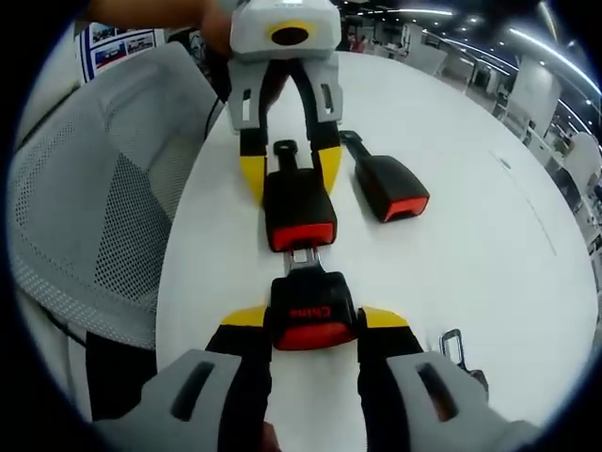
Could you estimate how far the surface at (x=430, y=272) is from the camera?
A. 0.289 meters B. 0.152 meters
B
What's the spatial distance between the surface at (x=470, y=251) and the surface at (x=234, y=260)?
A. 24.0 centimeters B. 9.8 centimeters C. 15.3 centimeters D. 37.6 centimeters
A
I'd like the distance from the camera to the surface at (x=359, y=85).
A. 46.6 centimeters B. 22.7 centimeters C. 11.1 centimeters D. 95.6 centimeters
A
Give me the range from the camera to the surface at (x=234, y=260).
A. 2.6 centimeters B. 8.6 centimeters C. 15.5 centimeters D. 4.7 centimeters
C
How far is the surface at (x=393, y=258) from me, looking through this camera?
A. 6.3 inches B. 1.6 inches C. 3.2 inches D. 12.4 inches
A
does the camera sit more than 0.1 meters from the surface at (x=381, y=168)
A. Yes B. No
A
